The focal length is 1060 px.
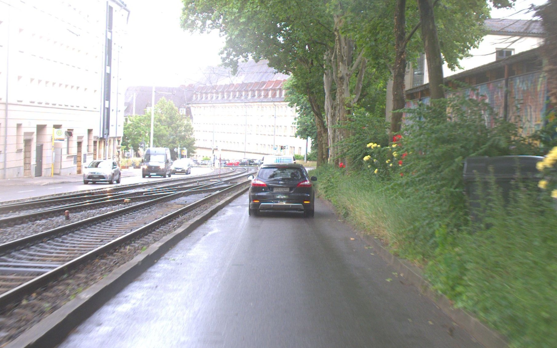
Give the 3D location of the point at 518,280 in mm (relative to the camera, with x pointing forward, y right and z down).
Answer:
(10027, 2286, 1003)

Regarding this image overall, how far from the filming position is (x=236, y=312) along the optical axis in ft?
37.9

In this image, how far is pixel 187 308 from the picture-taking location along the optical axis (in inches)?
465

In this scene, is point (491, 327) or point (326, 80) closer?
point (491, 327)

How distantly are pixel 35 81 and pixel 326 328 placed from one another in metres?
58.0

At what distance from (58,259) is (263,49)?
2417 inches

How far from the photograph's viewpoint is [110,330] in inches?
410

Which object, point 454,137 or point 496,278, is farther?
point 454,137

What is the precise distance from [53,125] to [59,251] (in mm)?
55269

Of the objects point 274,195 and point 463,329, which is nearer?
point 463,329

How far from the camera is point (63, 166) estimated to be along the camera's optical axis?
73.2 m

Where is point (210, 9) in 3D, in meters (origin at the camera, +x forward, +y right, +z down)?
(77.40, -4.99, -12.01)

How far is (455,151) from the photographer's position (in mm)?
15386

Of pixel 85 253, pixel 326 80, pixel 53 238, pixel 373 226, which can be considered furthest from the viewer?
pixel 326 80

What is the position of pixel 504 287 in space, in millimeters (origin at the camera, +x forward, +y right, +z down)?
(10183, 2184, 1086)

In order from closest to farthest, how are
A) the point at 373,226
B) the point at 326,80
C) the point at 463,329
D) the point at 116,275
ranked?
the point at 463,329 → the point at 116,275 → the point at 373,226 → the point at 326,80

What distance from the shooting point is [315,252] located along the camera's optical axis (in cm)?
1870

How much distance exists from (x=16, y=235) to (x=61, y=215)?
18.9ft

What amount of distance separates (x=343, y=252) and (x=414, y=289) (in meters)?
5.20

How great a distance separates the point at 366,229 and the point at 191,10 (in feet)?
183

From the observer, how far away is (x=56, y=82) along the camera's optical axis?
72.7 meters

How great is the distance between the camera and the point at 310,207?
28.1m

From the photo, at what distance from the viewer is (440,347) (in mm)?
9808
